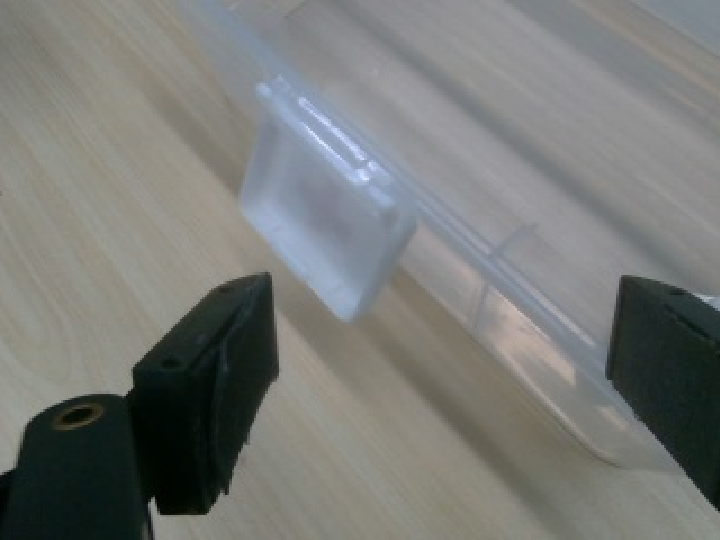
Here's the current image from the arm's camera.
In terms of distance to the camera, between the point at (286, 73) and the point at (327, 43) the larger belongs to the point at (327, 43).
Taking depth into account, the point at (523, 223) and the point at (480, 442) are 10.4 centimeters apart.
The point at (379, 318) sits 22.7 centimeters from the camera.
For the point at (392, 255) versus the point at (712, 248), closer to the camera is the point at (392, 255).
For the point at (480, 442) versus the point at (523, 223), the deeper object is the point at (523, 223).
